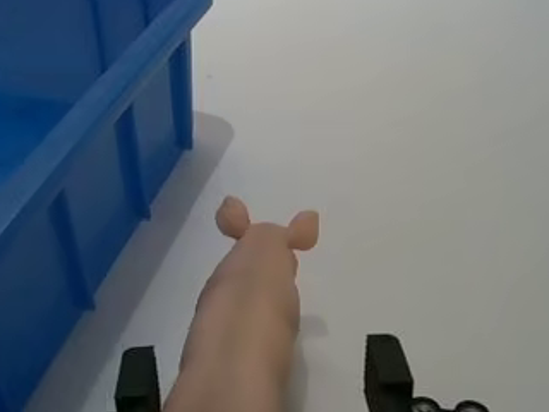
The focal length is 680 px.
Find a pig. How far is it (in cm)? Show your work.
Location: (235, 356)
Edge pixels: (184, 347), (293, 363)
Apparent size = √((293 − 184)² + (363 − 347)²) = 110 px
Physical size ≈ 2.7 cm
Distance = focal length × physical size / apparent size = 680 × 2.7 / 110 = 16.7 cm
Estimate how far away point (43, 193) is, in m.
0.174
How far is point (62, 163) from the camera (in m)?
0.181
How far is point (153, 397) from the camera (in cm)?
16.0
